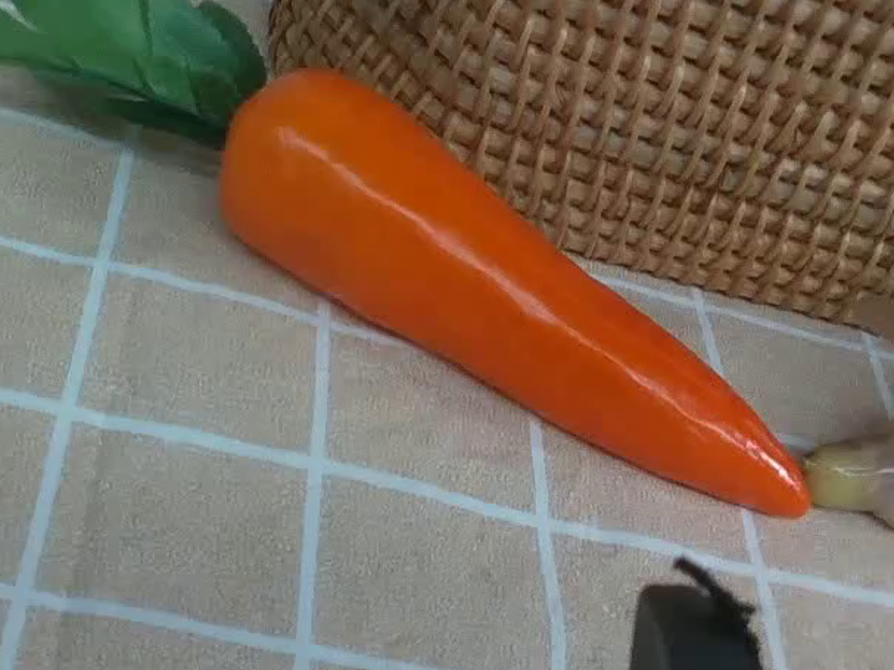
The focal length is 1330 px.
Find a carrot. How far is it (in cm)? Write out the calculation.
Pixel: (355, 203)
Endpoints: (337, 301), (434, 139)
Size in the image = √((434 - 337)² + (301 - 139)²) = 189 px
True size ≈ 4.0 cm
Depth = focal length × true size / size in the image = 1330 × 4.0 / 189 = 28.1 cm
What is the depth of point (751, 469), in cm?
27.9
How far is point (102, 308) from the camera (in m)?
0.273
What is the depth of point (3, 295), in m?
0.266
